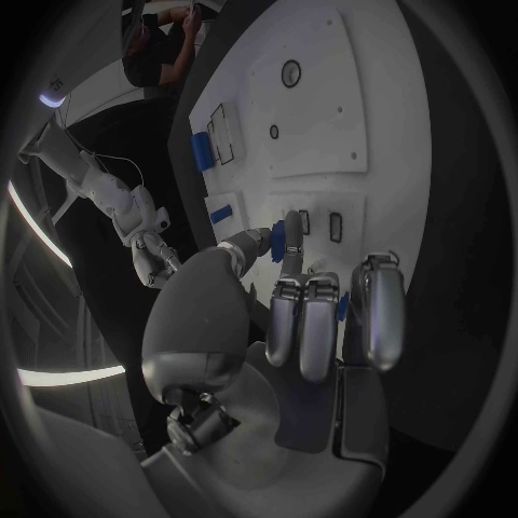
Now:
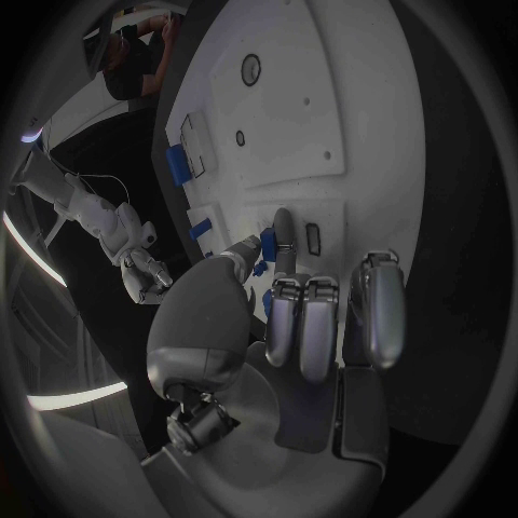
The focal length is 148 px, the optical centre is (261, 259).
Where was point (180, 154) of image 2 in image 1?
[205, 142]
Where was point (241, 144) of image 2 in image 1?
[274, 137]
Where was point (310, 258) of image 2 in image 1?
[330, 245]
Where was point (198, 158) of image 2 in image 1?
[227, 145]
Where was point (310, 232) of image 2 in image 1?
[333, 221]
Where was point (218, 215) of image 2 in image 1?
[240, 202]
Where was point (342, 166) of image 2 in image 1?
[366, 166]
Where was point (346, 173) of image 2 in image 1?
[369, 172]
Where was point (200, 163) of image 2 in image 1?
[229, 151]
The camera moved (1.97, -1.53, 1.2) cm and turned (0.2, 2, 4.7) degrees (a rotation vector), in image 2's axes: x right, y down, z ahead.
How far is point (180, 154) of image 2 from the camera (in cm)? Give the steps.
Match in image 1: (205, 142)
Lens distortion: too large to triangulate
Depth by eye ~ 21.9 cm
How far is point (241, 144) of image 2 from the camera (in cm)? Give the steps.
Match in image 1: (274, 137)
Lens distortion: too large to triangulate
Depth by eye ~ 12.4 cm
